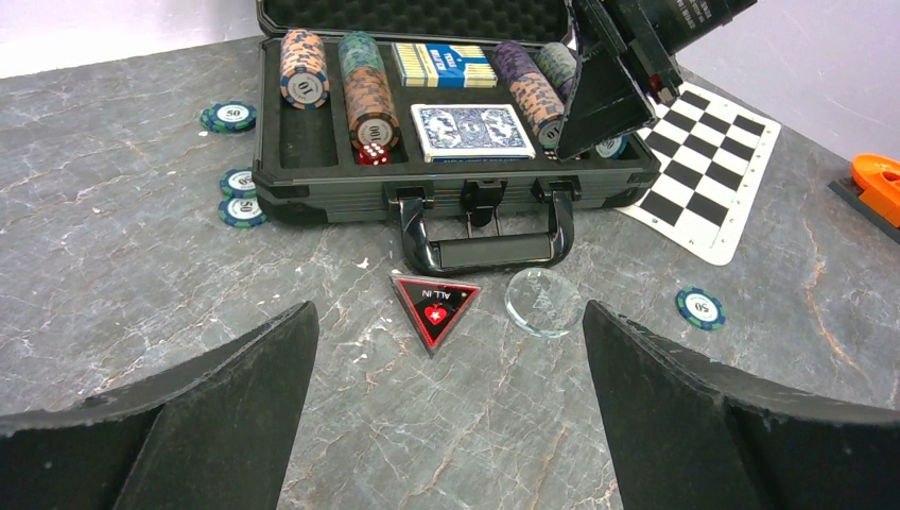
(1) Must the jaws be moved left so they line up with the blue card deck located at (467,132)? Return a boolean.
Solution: false
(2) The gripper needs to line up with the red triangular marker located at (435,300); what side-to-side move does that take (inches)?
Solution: In the left-right direction, the red triangular marker located at (435,300) is displaced from the claw by 0.5 inches to the left.
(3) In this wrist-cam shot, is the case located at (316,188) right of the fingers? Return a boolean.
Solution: false
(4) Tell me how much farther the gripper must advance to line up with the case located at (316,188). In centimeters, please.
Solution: To be level with the case located at (316,188), the gripper must still advance 15.8 centimeters.
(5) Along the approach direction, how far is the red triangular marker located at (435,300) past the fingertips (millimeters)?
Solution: Measured along the approach axis, the fingertips are short of the red triangular marker located at (435,300) by 101 millimeters.
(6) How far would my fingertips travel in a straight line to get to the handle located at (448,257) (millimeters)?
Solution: Right now, the handle located at (448,257) is 185 millimeters from the gripper tips.
